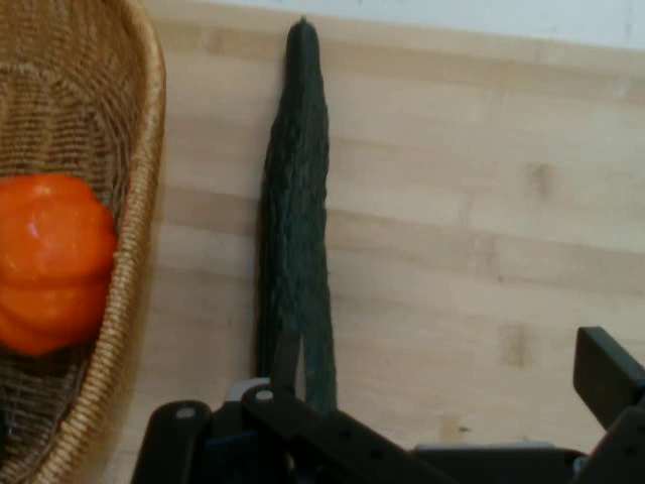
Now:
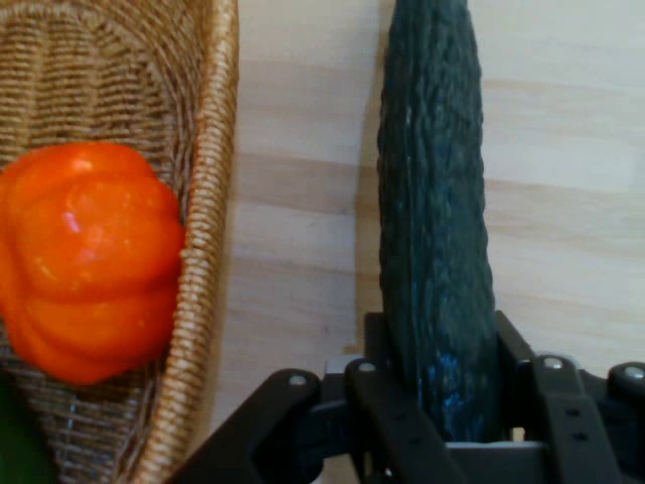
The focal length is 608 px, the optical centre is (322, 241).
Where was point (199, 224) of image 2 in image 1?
[128, 234]
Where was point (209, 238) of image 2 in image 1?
[135, 244]
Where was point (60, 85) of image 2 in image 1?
[22, 127]
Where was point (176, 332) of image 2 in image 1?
[107, 309]
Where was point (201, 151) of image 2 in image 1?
[132, 183]
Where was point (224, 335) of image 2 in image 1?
[146, 327]
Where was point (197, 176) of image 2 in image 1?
[128, 201]
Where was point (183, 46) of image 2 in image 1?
[125, 103]
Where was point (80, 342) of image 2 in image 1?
[34, 319]
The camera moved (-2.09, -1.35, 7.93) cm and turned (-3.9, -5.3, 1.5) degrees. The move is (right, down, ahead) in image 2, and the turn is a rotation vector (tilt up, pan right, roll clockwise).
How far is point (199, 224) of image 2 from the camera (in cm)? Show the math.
Same point in image 1: (128, 234)
Lens distortion: small
Without the rotation = (128, 234) rotated by (3.9, 5.3, -1.5) degrees = (187, 197)
Shift in y = 197 − 224 = -27 px
Pixels from centre = 197 − 241 = -44 px
Depth = (focal length × move down − pixels from centre × move ahead) ÷ shift = (608 × (-1.35) − (-44) × 7.93) ÷ (-27) = (-820.8 − (-348.92)) ÷ (-27) = -471.88 ÷ (-27) = 17.5 cm
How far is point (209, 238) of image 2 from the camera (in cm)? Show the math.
Same point in image 1: (135, 244)
Lens distortion: small
Without the rotation = (135, 244) rotated by (3.9, 5.3, -1.5) degrees = (194, 207)
Shift in y = 207 − 238 = -31 px
Pixels from centre = 207 − 241 = -34 px
Depth = (focal length × move down − pixels from centre × move ahead) ÷ shift = (608 × (-1.35) − (-34) × 7.93) ÷ (-31) = (-820.8 − (-269.62)) ÷ (-31) = -551.18 ÷ (-31) = 17.8 cm
